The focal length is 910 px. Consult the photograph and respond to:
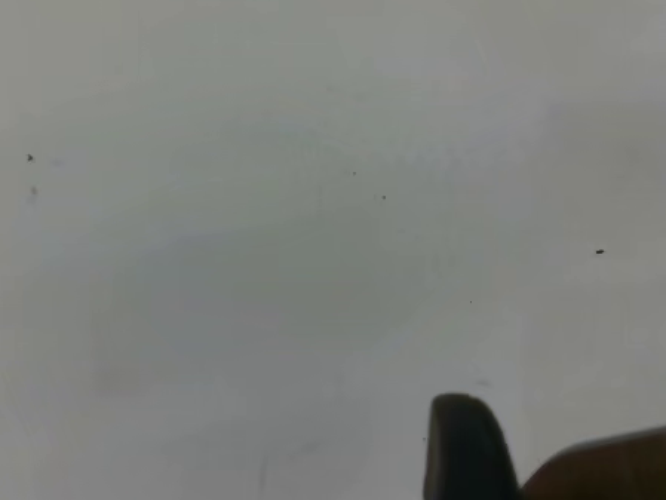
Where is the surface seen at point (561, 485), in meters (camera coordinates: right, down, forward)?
(0.103, 0.107, 0.420)

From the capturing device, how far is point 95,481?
413 mm

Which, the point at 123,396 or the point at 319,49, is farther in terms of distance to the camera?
the point at 319,49

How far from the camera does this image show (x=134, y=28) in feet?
1.658

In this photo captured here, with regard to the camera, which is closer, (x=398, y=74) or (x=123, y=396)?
(x=123, y=396)

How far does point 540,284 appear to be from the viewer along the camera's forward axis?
17.66 inches

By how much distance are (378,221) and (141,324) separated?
129mm

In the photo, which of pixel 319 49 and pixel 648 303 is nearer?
pixel 648 303

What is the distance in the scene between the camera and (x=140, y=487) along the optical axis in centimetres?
41.2

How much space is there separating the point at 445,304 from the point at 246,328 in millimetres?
97

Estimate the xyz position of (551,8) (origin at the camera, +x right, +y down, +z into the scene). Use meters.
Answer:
(0.119, -0.133, 0.508)

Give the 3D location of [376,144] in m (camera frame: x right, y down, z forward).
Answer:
(0.023, -0.055, 0.478)

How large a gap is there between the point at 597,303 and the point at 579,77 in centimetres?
12.6

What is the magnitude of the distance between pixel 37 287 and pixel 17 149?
0.264 ft

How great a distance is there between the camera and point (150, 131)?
0.482m

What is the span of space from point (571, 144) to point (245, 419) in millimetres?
218

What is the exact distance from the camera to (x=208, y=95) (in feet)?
1.606

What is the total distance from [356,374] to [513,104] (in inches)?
6.65

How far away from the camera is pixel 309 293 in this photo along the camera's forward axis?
0.447m

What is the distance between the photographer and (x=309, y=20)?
1.664ft

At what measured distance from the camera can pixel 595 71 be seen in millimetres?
493
